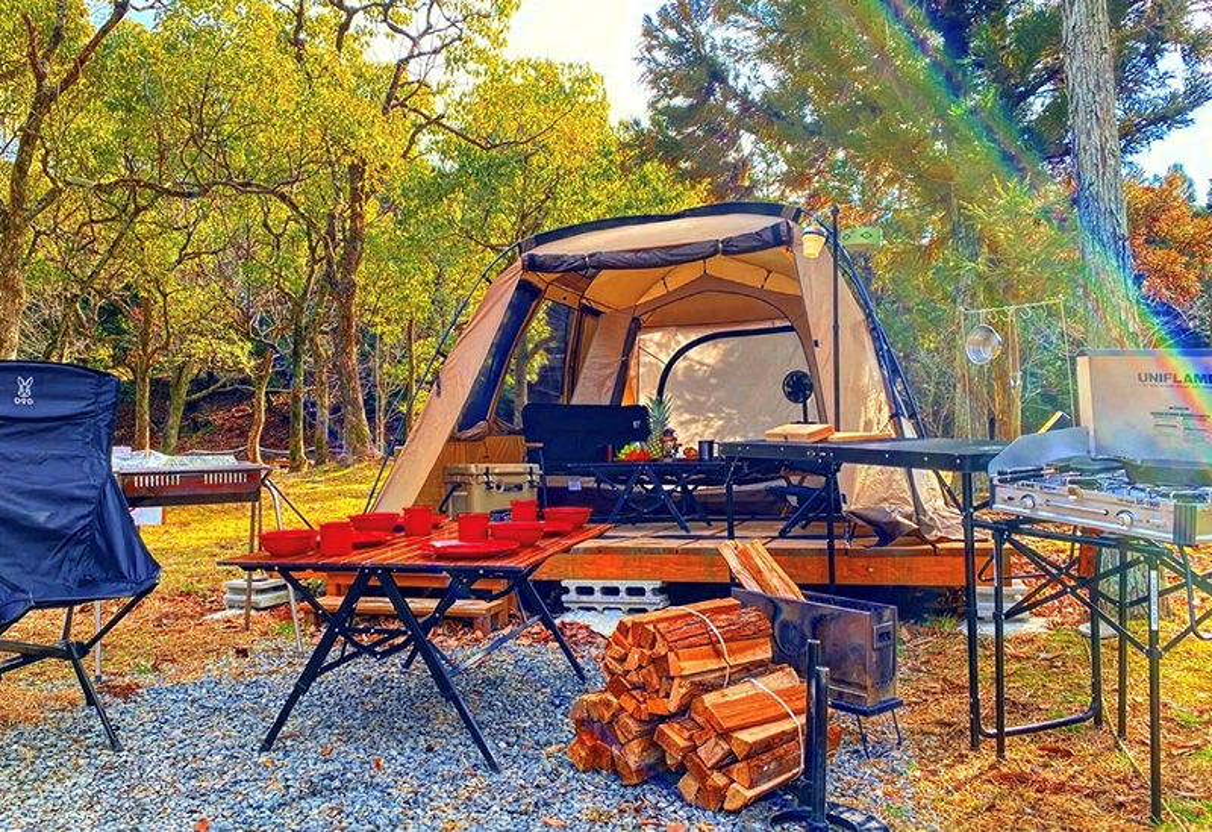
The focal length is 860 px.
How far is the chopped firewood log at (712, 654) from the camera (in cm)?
249.4
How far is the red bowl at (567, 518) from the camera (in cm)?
319.3
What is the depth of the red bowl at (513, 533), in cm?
278.3
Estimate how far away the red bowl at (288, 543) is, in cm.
271.9
